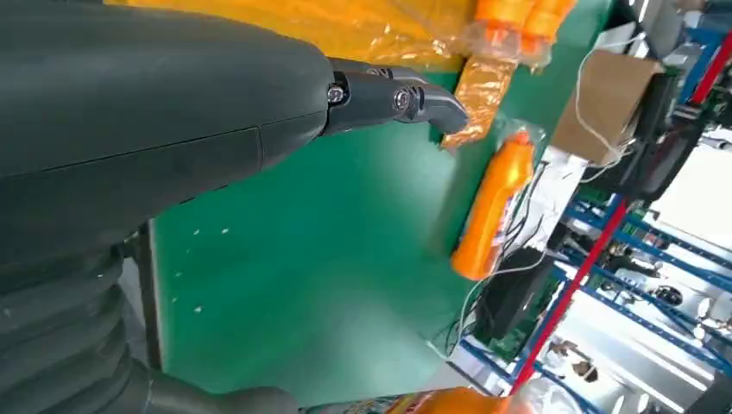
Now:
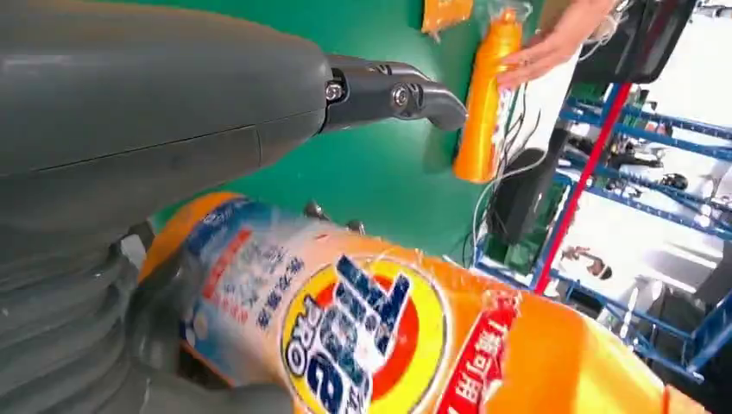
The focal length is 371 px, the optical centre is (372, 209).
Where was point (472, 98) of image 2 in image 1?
[479, 202]
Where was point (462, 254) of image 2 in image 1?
[446, 339]
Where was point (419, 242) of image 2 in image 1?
[405, 328]
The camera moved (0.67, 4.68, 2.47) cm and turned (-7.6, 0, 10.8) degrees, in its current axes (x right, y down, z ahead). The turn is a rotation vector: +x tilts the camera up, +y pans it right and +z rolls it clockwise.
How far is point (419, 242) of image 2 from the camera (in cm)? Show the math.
Match in image 1: (405, 328)
Lens distortion: small
With the camera's turn undone = (405, 328) rotated by (7.6, 0, -10.8) degrees = (420, 268)
Disparity in y = 268 - 242 = 26 px
Pixels from centre = 268 - 209 = 59 px
Depth = (focal length · move down - pixels from centre · move ahead) / disparity = (371 · 4.68 - 59 · 2.47) / 26 = (1736.28 - 145.73) / 26 = 1590.55 / 26 = 61.2 cm
